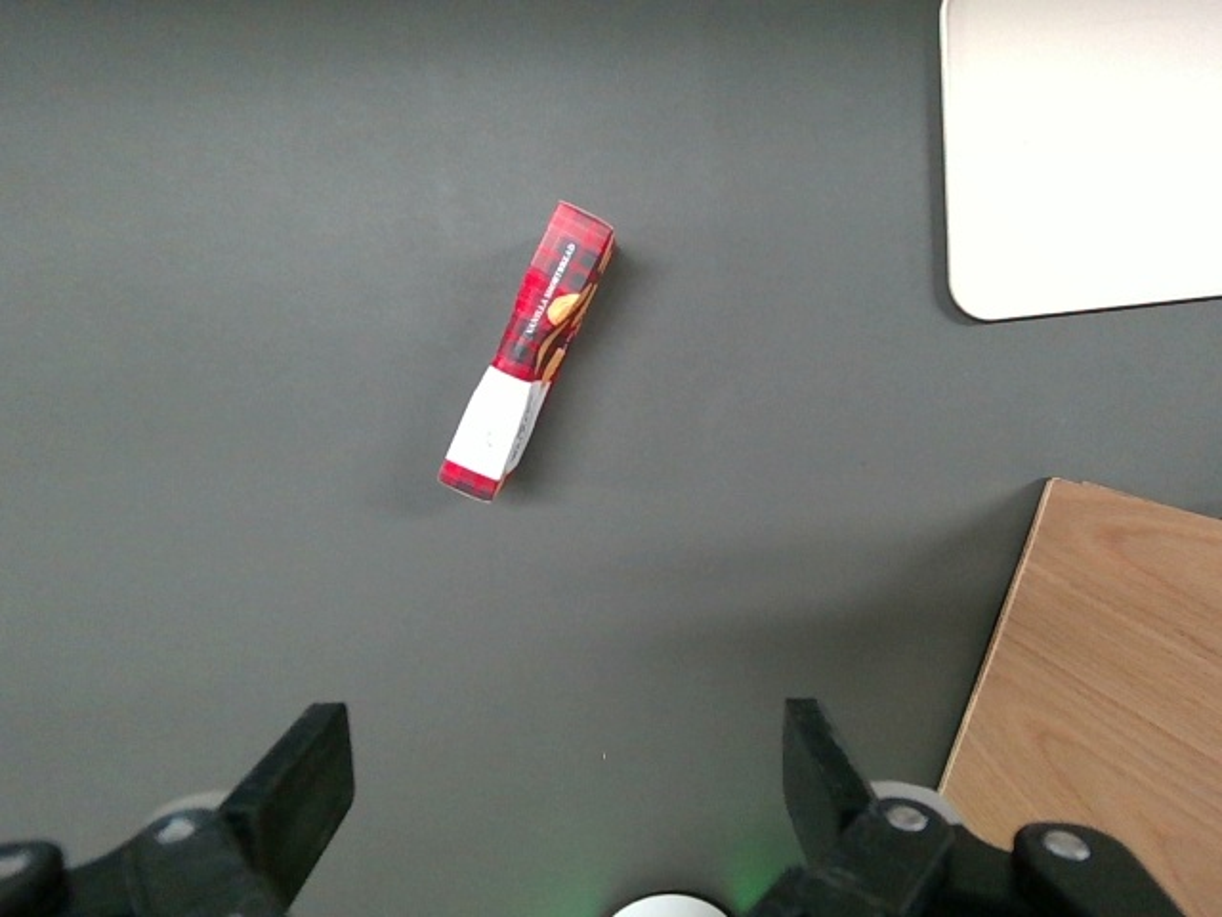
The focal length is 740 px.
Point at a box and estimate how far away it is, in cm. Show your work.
Location: (529, 352)
Endpoints: (466, 493), (591, 214)
Span in pixels = √((591 - 466)² + (493 - 214)²) = 306 px
Actual span ≈ 20.6 cm
Distance = focal length × actual span / span in pixels = 740 × 20.6 / 306 = 49.8 cm
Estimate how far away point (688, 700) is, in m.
0.656
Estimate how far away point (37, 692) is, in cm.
64.8
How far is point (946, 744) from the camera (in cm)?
66.6
